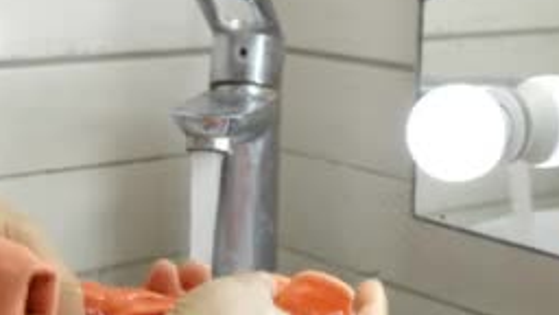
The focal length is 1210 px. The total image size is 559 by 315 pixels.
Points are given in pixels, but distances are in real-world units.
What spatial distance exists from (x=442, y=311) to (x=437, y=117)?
6.7 inches

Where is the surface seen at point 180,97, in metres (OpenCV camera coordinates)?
(-0.09, -0.06, 1.16)

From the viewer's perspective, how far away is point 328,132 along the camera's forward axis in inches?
45.6

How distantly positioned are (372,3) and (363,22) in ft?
0.07

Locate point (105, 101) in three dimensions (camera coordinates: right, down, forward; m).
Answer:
(-0.16, -0.05, 1.10)

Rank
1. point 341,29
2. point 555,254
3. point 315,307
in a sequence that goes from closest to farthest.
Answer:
point 315,307, point 555,254, point 341,29

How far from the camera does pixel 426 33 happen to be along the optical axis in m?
1.06

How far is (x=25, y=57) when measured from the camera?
3.41ft

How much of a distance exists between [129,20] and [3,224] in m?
0.35

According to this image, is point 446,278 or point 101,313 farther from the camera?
point 446,278

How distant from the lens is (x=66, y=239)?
3.59 feet

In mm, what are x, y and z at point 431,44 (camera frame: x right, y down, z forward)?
(134, -99, 1063)

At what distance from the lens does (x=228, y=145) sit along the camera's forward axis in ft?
3.17

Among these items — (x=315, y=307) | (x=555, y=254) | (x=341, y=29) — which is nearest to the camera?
(x=315, y=307)

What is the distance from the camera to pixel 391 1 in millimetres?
1082

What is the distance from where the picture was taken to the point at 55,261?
0.77 metres

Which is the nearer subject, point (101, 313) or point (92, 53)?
point (101, 313)

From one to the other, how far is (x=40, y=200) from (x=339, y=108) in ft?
0.95

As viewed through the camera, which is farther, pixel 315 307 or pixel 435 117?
pixel 435 117

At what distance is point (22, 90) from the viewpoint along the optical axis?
3.43 feet

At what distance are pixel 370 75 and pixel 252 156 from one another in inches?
7.0

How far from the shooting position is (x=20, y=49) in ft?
3.40

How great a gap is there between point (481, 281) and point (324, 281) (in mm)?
380
